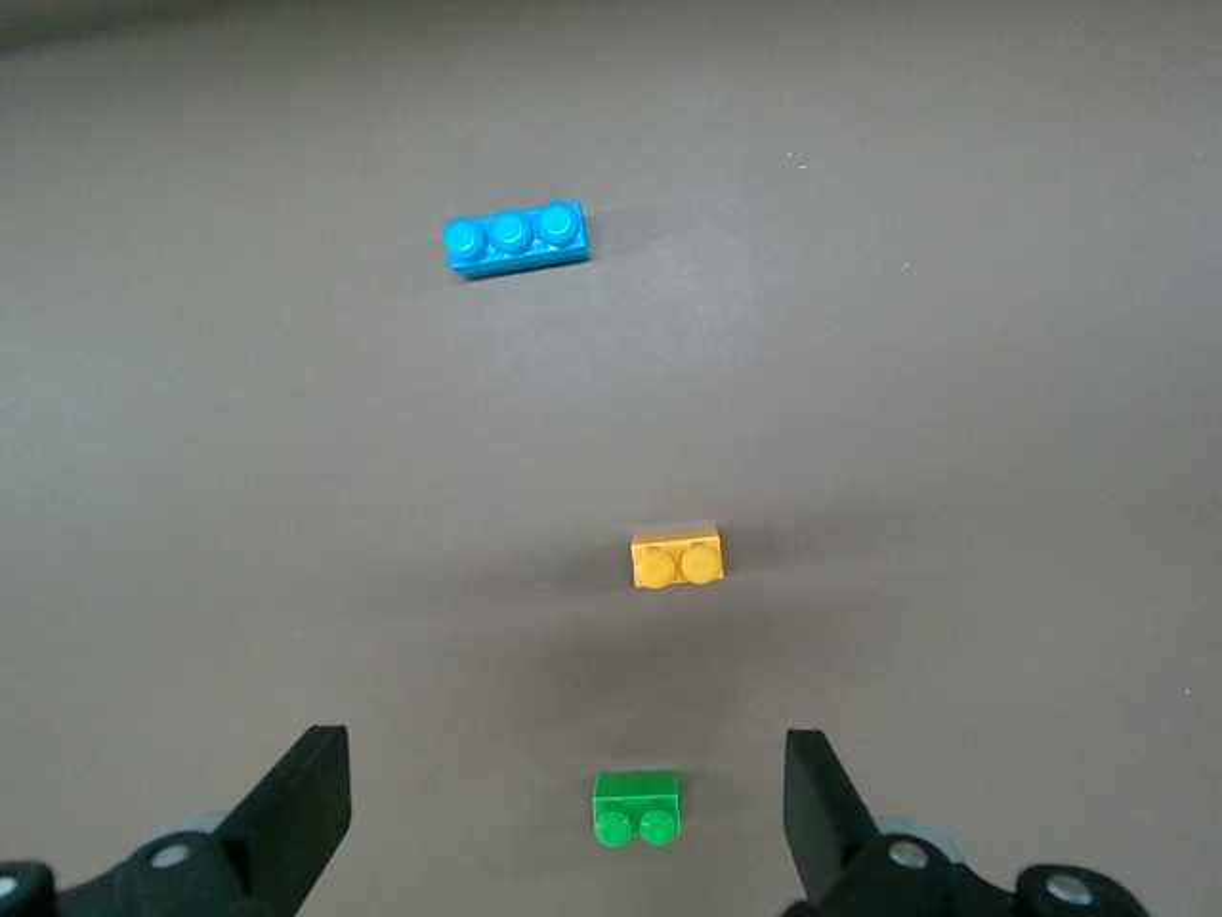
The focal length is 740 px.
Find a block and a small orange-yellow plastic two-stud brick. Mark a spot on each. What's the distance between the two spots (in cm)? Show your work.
Block: pixel (541, 237), depth ≈ 49.9 cm
Small orange-yellow plastic two-stud brick: pixel (669, 558), depth ≈ 50.7 cm
Gap across the image ≈ 23.4 cm
Depth gap = 50.7 − 49.9 = 0.8 cm
Total distance = √(gap across the image² + depth gap²) = √(23.4² + 0.8²) = 23.4 cm
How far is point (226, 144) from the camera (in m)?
0.537
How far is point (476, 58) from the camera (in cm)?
52.6
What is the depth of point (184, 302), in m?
0.550
